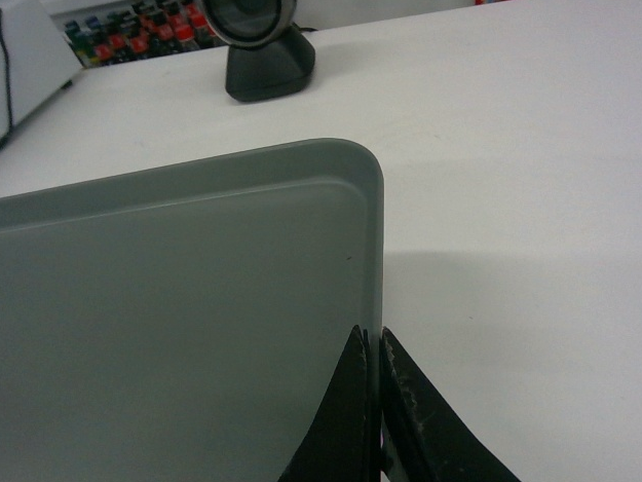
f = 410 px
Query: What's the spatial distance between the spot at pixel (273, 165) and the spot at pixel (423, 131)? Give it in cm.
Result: 21.7 centimeters
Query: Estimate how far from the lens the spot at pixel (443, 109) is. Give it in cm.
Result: 36.7 centimeters
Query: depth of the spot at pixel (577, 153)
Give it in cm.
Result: 28.5 centimeters
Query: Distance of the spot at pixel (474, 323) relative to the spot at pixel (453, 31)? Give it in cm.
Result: 40.2 centimeters
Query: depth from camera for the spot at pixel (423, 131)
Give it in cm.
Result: 34.8 centimeters
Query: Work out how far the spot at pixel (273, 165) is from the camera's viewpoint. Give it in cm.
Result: 17.0 centimeters
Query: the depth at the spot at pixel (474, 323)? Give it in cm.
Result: 20.8 centimeters
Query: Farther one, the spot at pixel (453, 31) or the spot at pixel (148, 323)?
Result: the spot at pixel (453, 31)
